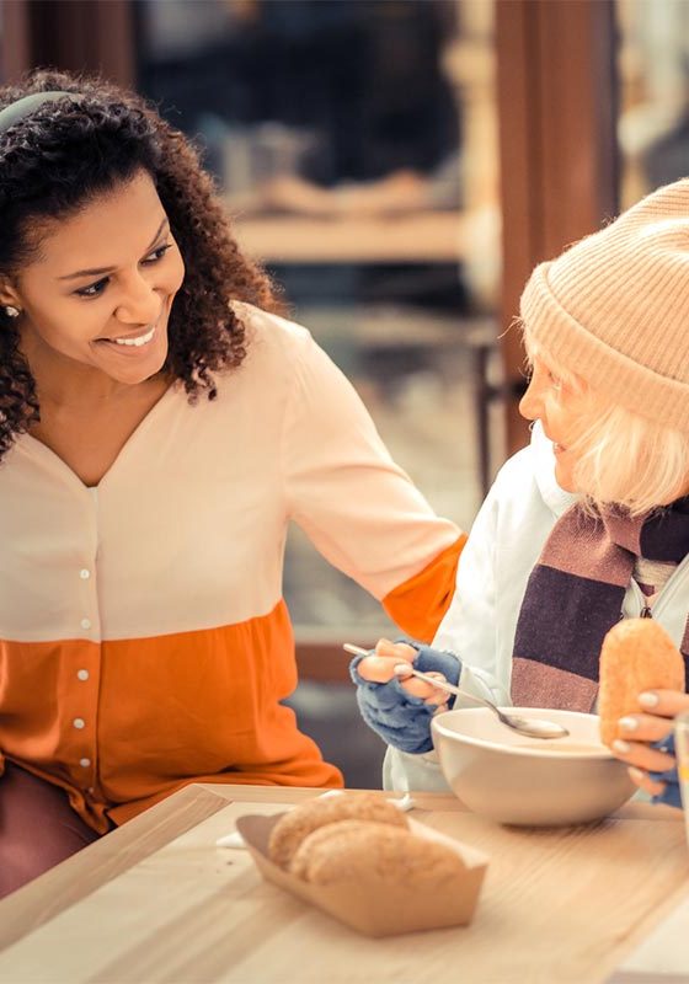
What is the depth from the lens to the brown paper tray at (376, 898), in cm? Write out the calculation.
Edges: (254, 863), (486, 875)
Real size parallel to the image plane ≈ 16.5 cm
Apparent size = √((486 - 254)² + (875 - 863)²) = 232 px
Focal length ≈ 2700 px
Depth = focal length · real size / apparent size = 2700 · 16.5 / 232 = 192.0 cm
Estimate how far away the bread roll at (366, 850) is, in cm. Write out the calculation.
Edges: (290, 861), (464, 861)
Real size parallel to the image plane ≈ 12.3 cm
Apparent size = 464 - 290 = 174 px
Depth = focal length · real size / apparent size = 2700 · 12.3 / 174 = 190.9 cm
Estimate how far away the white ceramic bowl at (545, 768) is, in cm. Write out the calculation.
Edges: (440, 768), (626, 768)
Real size parallel to the image plane ≈ 14.4 cm
Apparent size = 626 - 440 = 186 px
Depth = focal length · real size / apparent size = 2700 · 14.4 / 186 = 209.0 cm
